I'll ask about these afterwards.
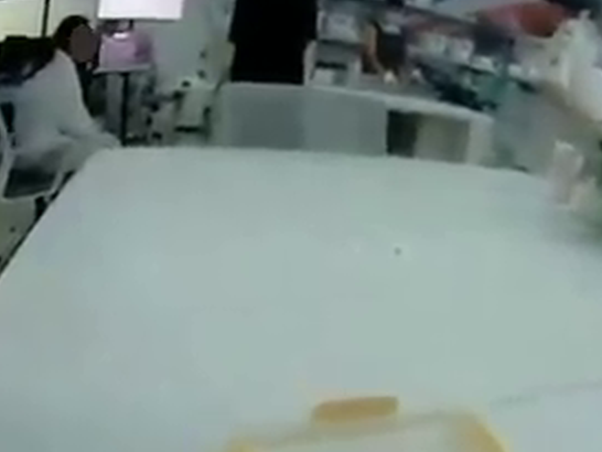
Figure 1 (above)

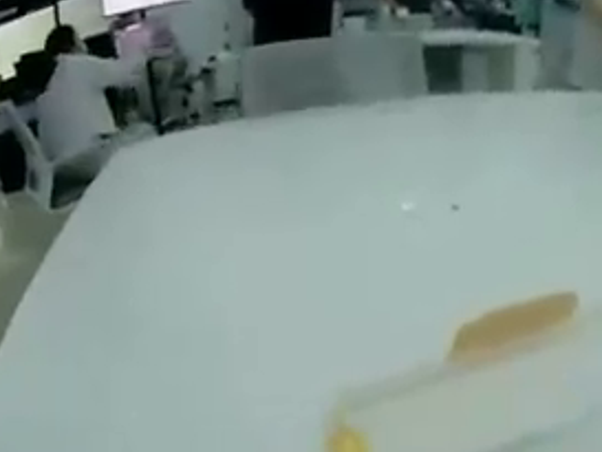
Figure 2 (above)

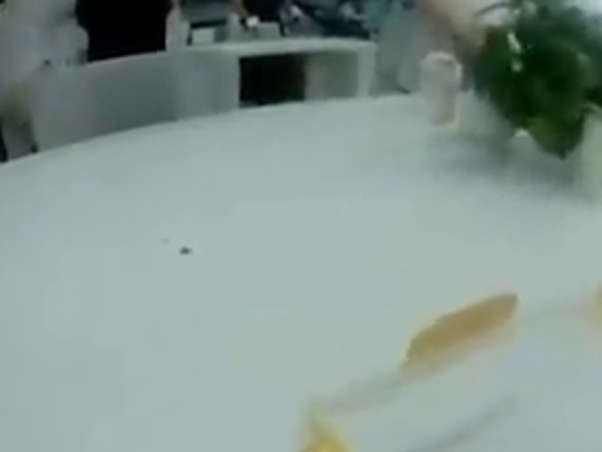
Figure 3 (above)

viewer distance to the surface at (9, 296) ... 40.0 cm
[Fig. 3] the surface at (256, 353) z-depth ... 31.7 cm
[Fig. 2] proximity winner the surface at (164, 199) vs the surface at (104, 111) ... The surface at (164, 199)
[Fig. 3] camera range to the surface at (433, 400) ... 26.8 cm
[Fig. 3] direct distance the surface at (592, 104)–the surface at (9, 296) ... 73.9 cm
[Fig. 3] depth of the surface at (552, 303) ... 35.0 cm
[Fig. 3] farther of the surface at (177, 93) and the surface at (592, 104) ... The surface at (177, 93)
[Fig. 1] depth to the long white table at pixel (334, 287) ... 50.1 cm
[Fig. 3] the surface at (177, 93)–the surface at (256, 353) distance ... 78.9 cm
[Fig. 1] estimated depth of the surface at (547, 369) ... 37.8 cm
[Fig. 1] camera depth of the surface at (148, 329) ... 40.1 cm
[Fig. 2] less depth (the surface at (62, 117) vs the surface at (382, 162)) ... The surface at (382, 162)
